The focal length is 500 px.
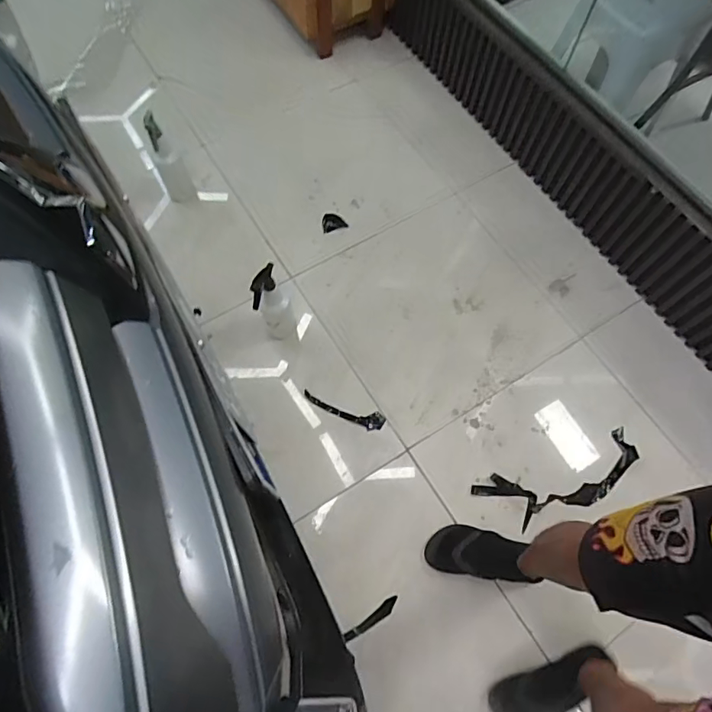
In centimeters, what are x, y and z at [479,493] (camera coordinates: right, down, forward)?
(30.4, 34.0, 122.0)

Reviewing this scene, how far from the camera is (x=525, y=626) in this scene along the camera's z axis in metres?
1.096

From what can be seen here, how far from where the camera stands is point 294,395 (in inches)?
51.53

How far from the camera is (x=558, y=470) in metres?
1.247

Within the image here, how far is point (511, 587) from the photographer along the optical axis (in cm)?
111.5

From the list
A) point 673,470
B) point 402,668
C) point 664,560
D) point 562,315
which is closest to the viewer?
point 664,560

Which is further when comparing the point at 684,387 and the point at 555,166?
the point at 555,166

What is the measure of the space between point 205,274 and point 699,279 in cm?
140.6

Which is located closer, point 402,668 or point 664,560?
point 664,560

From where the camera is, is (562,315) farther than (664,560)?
Yes

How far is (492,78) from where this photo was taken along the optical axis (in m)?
1.523

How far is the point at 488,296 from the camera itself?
1433mm

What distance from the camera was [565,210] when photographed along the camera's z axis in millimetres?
1527

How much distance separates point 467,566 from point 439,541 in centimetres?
8.1

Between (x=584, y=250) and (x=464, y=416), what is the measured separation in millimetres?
654

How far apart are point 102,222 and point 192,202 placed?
1225 mm

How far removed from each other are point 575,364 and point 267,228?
0.991m

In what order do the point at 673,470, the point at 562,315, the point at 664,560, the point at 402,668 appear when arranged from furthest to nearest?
the point at 562,315
the point at 673,470
the point at 402,668
the point at 664,560

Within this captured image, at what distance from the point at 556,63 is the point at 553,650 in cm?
153.1

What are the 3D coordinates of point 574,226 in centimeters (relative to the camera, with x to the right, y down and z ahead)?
(66.9, -39.6, 151.3)

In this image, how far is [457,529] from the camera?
3.892 ft

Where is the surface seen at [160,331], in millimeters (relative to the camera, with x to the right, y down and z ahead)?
(-169, -21, 426)

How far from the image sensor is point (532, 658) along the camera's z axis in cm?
107.4
